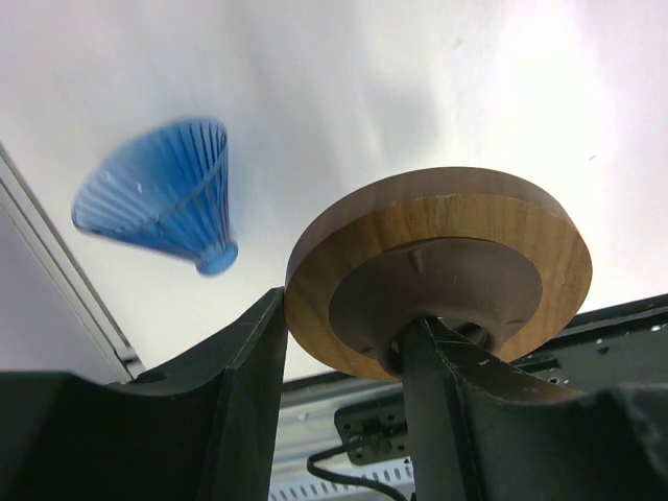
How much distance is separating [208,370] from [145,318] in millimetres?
275

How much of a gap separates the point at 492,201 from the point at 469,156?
177 millimetres

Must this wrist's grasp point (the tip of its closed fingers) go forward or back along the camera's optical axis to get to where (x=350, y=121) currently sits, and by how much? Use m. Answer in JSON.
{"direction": "forward", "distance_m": 0.107}

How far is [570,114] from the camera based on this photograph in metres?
0.254

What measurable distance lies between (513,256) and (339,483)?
36.7cm

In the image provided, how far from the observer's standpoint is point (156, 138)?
0.255 metres

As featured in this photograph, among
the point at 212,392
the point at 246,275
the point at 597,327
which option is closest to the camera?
the point at 212,392

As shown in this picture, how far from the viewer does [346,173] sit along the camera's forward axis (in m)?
0.270

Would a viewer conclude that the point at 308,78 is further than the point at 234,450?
Yes

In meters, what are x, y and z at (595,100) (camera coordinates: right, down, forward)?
(0.159, -0.094, 0.251)

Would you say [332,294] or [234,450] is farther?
[332,294]

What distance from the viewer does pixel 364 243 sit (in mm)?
111

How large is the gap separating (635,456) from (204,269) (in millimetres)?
268

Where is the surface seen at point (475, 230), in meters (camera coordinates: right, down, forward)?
(0.036, -0.006, 0.107)

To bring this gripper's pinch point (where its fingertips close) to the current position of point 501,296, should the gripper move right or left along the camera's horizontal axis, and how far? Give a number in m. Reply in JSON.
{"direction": "right", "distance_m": 0.048}

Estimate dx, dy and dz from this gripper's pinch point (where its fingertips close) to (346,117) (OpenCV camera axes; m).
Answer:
(0.003, -0.103, 0.106)

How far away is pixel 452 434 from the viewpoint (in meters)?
0.073

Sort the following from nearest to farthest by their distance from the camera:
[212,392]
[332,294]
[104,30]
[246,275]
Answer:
[212,392]
[332,294]
[104,30]
[246,275]

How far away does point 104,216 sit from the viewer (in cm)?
24.1

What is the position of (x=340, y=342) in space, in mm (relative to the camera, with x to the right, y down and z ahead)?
(0, 32, 141)

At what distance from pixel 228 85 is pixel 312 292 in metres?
0.177

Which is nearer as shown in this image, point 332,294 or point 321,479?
point 332,294

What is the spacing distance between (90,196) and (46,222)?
0.072m

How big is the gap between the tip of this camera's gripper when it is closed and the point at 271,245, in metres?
0.154

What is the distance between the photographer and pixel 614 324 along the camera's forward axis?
326 mm

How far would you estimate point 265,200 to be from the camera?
0.279 metres

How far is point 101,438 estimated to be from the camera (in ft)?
0.139
